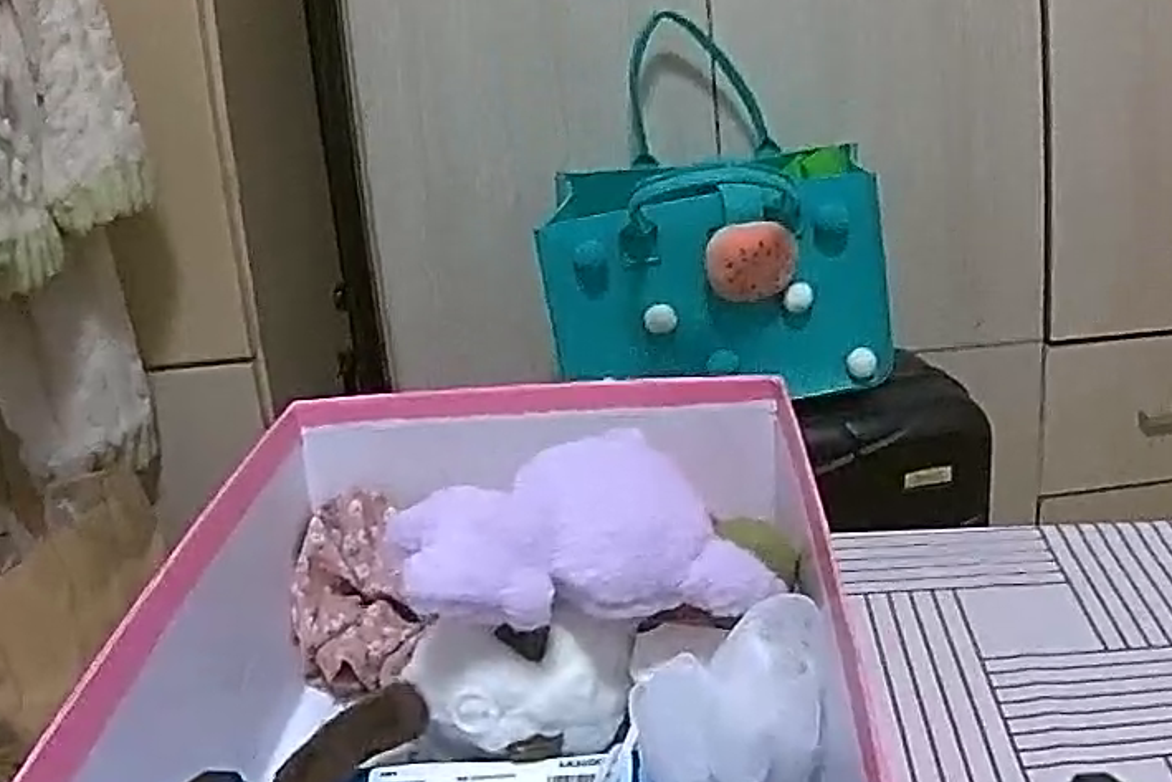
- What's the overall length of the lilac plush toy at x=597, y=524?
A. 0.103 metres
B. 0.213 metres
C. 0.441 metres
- A
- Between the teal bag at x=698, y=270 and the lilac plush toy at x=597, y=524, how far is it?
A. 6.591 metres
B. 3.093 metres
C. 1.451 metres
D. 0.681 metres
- D
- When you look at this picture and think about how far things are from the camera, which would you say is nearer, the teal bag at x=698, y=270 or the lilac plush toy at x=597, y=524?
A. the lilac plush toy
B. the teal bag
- A
